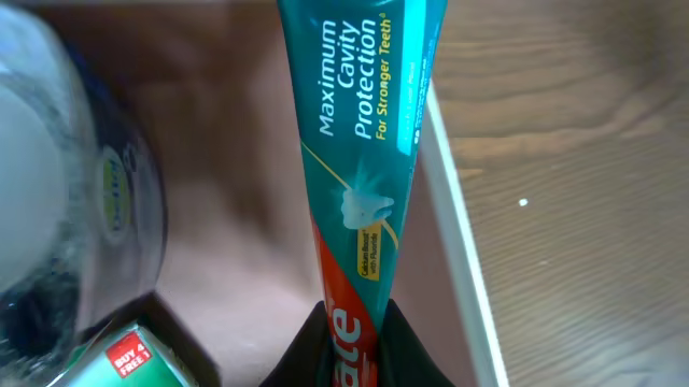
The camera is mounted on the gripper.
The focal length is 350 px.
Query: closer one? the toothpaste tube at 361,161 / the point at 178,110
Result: The toothpaste tube at 361,161
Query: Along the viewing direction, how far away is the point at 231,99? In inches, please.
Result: About 6.9 inches
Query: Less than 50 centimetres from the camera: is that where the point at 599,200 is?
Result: Yes
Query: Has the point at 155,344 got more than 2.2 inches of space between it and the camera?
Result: Yes
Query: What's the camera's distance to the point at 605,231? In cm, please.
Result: About 26.2 centimetres
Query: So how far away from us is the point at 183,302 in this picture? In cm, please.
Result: About 16.0 centimetres
